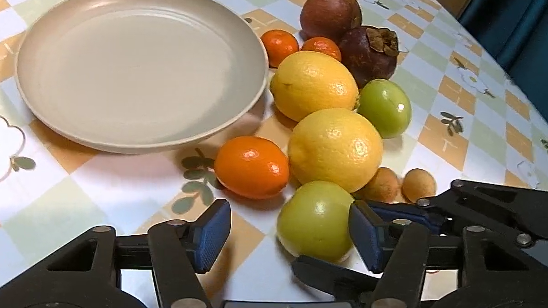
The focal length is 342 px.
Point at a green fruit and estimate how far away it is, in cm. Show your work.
Location: (316, 222)
Edges: (311, 257), (323, 181)
Apparent span = √((323 − 311)² + (257 − 181)²) = 77 px
Real span ≈ 4.1 cm
Depth = focal length × real span ÷ apparent span = 342 × 4.1 ÷ 77 = 18.2 cm
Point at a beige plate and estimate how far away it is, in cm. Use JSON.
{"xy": [136, 64], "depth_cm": 24.6}
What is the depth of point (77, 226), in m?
0.156
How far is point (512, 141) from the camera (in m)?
0.371
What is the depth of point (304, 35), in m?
0.364
